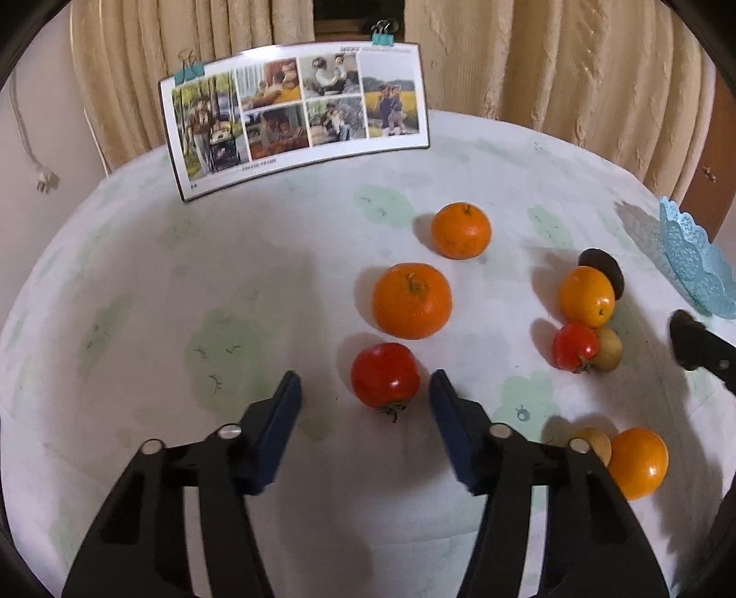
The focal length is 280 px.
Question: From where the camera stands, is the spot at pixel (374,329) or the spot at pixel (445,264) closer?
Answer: Of the spot at pixel (374,329) and the spot at pixel (445,264), the lower depth value goes to the spot at pixel (374,329).

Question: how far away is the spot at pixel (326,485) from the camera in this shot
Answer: The spot at pixel (326,485) is at a depth of 99 millimeters.

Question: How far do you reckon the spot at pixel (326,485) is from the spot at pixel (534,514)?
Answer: The spot at pixel (534,514) lies at a distance from the spot at pixel (326,485) of about 95 millimeters.

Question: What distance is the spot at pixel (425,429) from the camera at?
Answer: The photo places the spot at pixel (425,429) at a depth of 114 millimeters.

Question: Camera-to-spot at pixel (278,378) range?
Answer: The camera sees the spot at pixel (278,378) at a depth of 129 millimeters.

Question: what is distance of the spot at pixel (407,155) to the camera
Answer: The depth of the spot at pixel (407,155) is 291 millimeters.

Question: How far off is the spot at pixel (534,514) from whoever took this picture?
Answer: The distance between the lens and the spot at pixel (534,514) is 83 millimeters.

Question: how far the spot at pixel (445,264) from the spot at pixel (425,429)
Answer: The spot at pixel (445,264) and the spot at pixel (425,429) are 106 millimeters apart.

